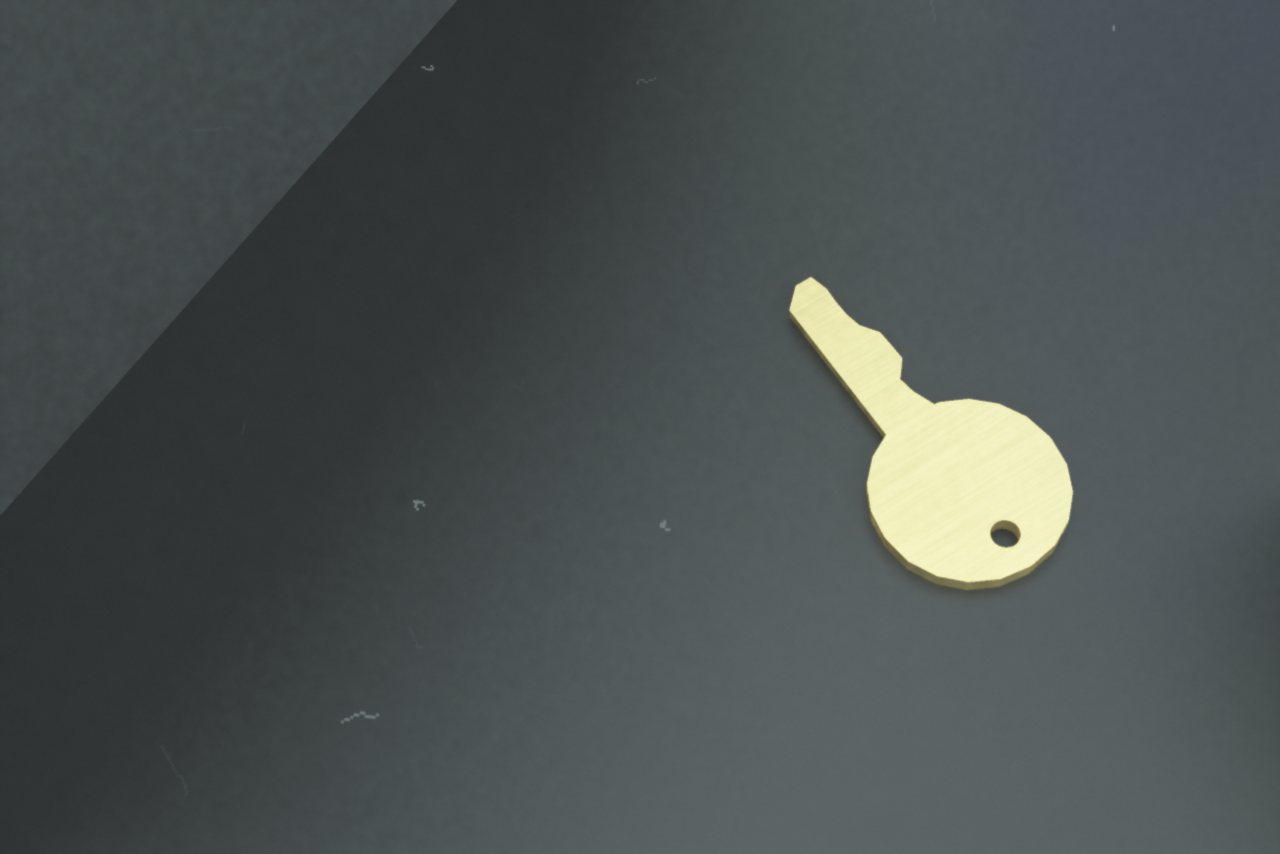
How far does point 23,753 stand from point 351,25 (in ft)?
0.40

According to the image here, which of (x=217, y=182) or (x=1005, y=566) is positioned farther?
(x=217, y=182)

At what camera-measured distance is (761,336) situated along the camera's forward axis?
211mm

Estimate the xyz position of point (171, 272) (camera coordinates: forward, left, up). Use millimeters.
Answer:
(221, 73, 24)

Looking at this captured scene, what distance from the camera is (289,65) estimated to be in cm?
22.1

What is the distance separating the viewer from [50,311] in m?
0.20

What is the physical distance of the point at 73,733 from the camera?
19.7 centimetres

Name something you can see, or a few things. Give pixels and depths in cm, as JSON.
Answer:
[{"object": "key", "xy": [943, 462], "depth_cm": 19.5}]

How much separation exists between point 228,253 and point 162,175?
0.02 meters

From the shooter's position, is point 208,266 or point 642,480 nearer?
point 642,480

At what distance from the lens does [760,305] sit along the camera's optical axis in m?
0.21

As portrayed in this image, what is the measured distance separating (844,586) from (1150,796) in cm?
4.6

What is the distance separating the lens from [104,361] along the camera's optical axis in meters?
0.22

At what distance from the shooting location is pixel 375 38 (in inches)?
9.29

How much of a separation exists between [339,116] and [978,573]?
0.422 feet

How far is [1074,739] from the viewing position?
0.586 feet

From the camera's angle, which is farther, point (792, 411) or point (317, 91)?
point (317, 91)

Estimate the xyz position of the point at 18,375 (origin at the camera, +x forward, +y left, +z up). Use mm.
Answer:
(204, 89, 7)
